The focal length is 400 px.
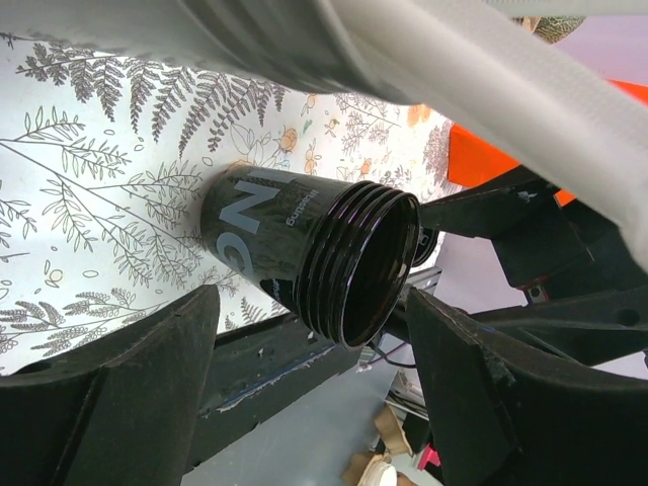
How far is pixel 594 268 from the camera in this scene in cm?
21.9

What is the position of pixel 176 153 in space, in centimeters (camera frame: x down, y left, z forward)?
(-5.1, 7.7, 21.8)

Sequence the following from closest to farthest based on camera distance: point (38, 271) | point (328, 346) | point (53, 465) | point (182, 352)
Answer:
point (53, 465) < point (182, 352) < point (38, 271) < point (328, 346)

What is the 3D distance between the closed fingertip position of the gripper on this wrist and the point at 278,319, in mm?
238

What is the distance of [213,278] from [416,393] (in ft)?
2.535

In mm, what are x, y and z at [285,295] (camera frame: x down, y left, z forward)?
(24, 16, 200)

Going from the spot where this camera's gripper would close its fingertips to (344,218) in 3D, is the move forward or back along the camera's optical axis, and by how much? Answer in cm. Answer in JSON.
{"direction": "forward", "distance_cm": 3.3}

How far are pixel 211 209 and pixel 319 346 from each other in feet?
0.952

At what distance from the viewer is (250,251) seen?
0.210 m

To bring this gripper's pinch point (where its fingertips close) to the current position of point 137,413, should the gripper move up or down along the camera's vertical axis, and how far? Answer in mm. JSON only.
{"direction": "down", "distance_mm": 17}

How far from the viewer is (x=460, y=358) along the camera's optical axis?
0.094 m

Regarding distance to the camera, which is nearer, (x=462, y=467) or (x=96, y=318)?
(x=462, y=467)

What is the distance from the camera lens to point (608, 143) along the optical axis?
67 millimetres

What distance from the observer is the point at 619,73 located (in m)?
0.694

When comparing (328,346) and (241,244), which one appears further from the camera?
(328,346)

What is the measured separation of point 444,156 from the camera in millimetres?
629

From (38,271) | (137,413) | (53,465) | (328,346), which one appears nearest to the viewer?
(53,465)

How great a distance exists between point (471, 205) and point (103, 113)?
201mm

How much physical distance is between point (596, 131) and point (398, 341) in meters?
0.758

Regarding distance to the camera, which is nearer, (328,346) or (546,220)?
(546,220)

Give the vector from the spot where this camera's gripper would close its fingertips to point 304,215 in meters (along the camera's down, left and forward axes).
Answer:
(-0.033, 0.004, 0.041)

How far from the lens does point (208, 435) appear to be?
1.124ft

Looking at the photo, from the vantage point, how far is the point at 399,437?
83.1cm

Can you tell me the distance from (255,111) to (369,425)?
0.776 m

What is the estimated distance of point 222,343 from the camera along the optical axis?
1.042 feet

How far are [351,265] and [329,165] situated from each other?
198 mm

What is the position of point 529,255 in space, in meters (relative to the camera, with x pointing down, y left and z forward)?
(0.006, -0.135, 0.251)
